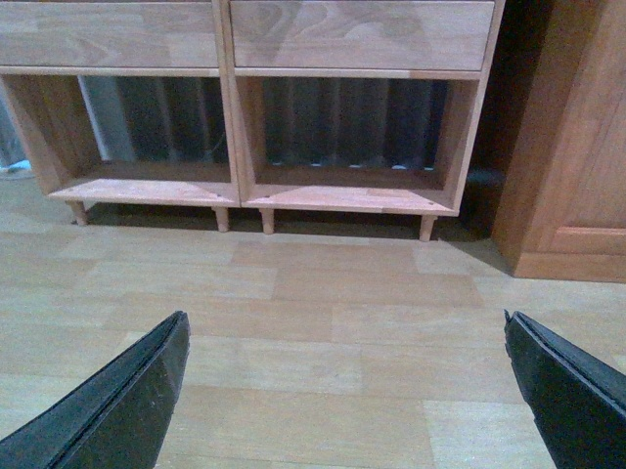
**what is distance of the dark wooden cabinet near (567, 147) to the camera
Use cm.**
80.1

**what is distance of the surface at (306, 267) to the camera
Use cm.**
101.7

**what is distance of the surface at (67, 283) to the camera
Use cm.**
95.5

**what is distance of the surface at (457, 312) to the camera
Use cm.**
87.6

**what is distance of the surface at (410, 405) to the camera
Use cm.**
67.2

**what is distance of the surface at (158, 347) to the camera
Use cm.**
8.4

